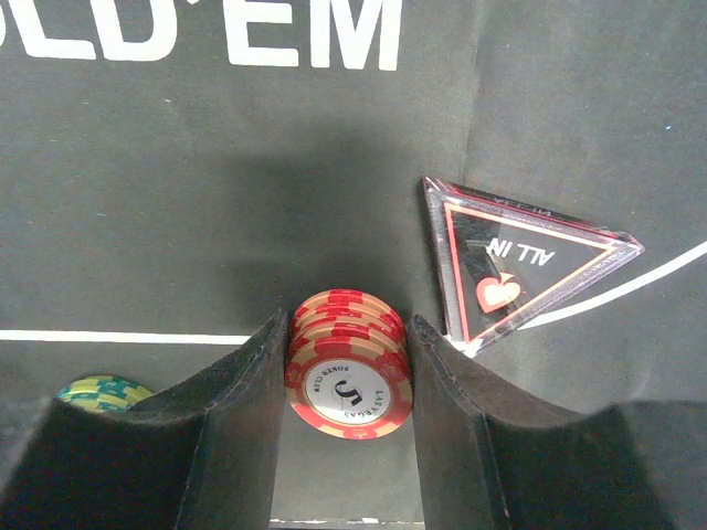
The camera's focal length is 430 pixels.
Q: Need depth of point (88, 133) from the camera. Answer in a sentence.
A: It's about 0.117 m away.
Q: Point (38, 108) is how far from the camera? Tell me briefly.
A: 0.113 m from the camera.
Q: Estimate the true distance between point (242, 361) and point (203, 27). Tell me briefly.
A: Around 0.081 m.
Q: Report the depth value at point (526, 158). Tell me briefly.
A: Estimated at 0.123 m.
Q: How far off is point (233, 137) from whoever took this picture? Answer in a sentence.
A: It's about 0.118 m away.
Q: Tell me the distance from the viewpoint to point (242, 361). Tell me briefly.
A: About 0.100 m from the camera.
